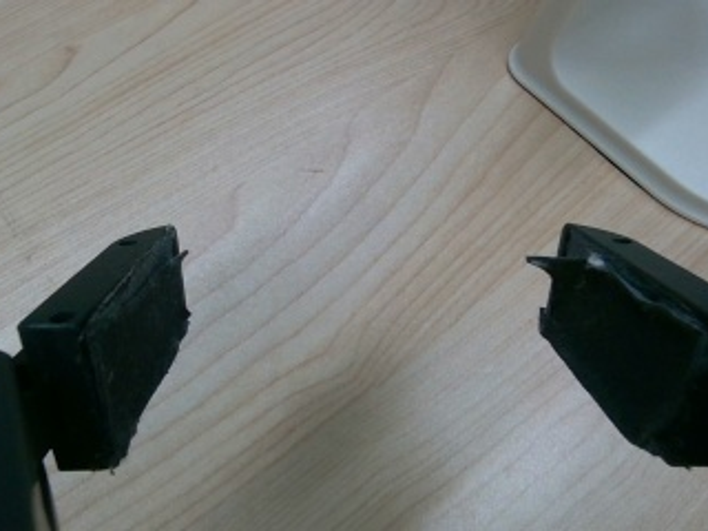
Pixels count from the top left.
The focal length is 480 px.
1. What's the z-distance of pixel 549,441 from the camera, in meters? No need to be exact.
0.15
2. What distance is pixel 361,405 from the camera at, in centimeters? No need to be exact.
15
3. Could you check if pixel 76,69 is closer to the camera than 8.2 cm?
no
